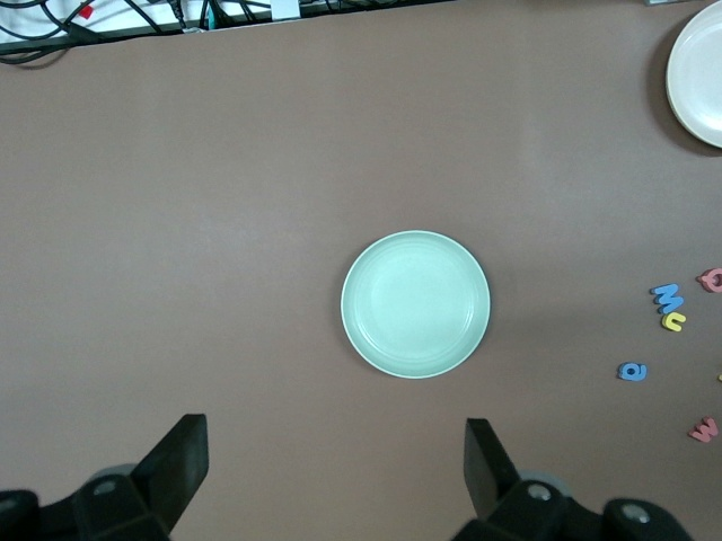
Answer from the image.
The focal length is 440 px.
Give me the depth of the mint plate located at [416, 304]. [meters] 0.603
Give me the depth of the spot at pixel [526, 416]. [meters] 0.614
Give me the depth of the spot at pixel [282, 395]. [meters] 0.618
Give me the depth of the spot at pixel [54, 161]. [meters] 0.607
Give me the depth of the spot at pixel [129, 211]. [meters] 0.609
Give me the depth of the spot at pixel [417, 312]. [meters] 0.603
